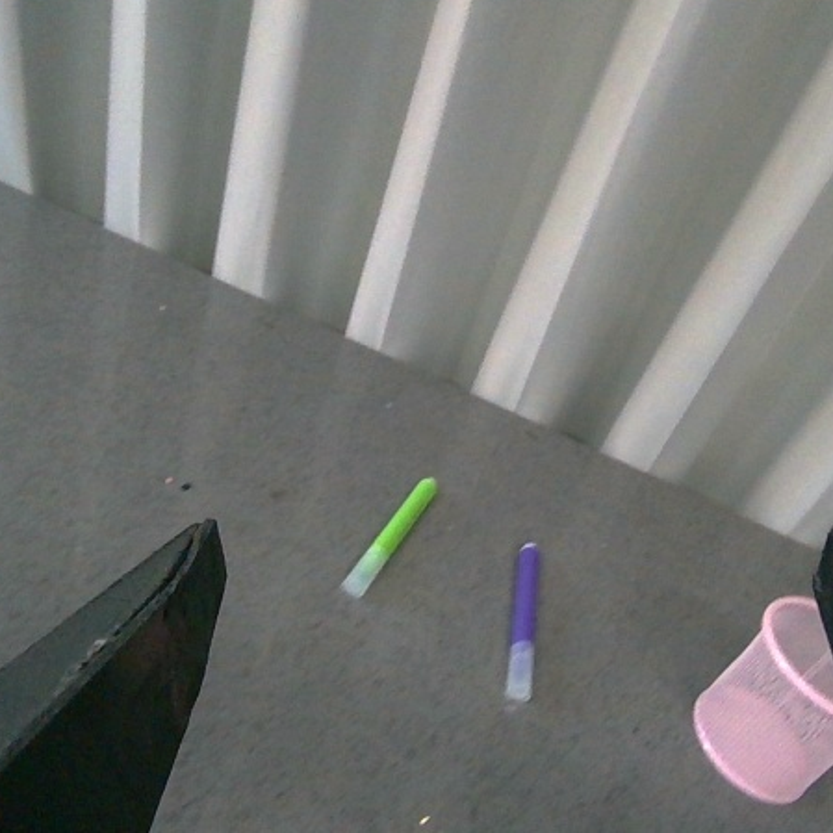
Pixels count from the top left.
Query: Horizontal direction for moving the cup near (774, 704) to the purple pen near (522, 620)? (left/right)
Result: Left
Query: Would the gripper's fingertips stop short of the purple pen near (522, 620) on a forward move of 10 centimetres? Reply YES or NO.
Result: YES
